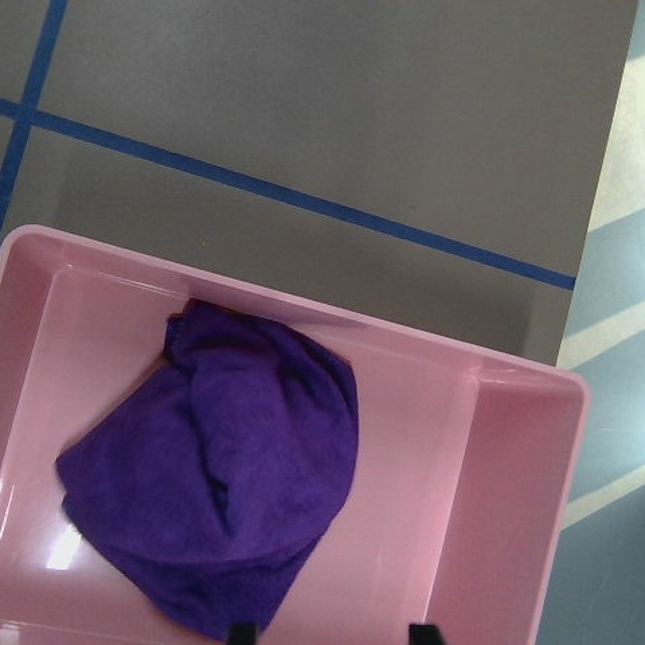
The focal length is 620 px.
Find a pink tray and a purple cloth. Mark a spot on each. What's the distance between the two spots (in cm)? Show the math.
Pink tray: at (442, 538), depth ≈ 43.9 cm
Purple cloth: at (212, 483), depth ≈ 36.9 cm
Difference in the image plane ≈ 16.5 cm
Depth difference = 43.9 - 36.9 = 7.0 cm
Straight-line distance = sqrt(difference in the image plane^2 + depth difference^2) = sqrt(16.5^2 + 7.0^2) = 17.9 cm
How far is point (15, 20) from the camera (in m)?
0.385
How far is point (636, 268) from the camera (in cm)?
120.8
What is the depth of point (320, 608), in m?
0.423
